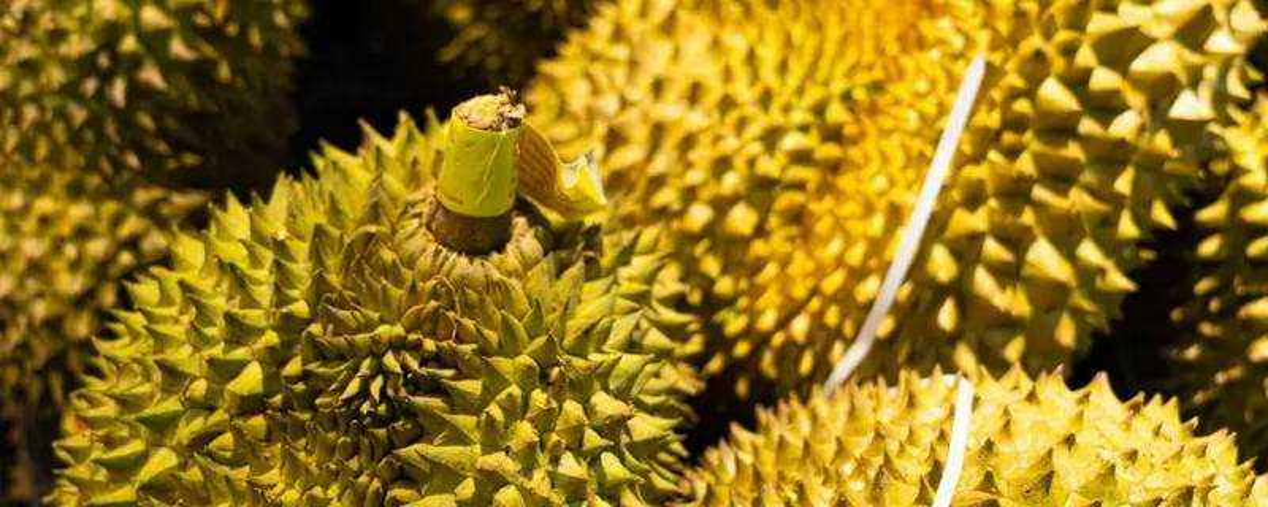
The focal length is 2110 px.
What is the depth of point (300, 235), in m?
0.72
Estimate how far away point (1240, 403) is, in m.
0.81
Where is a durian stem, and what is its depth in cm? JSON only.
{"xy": [477, 175], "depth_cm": 67.1}
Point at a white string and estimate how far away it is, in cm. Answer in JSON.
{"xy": [913, 227], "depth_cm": 76.8}
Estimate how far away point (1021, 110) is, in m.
0.76
